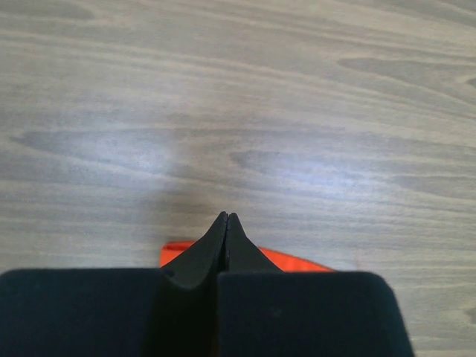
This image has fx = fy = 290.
the wrinkled orange cloth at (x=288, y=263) depth (from camera) = 7.6 inches
the wrinkled orange cloth sideways distance from gripper = Right by 1.5 inches
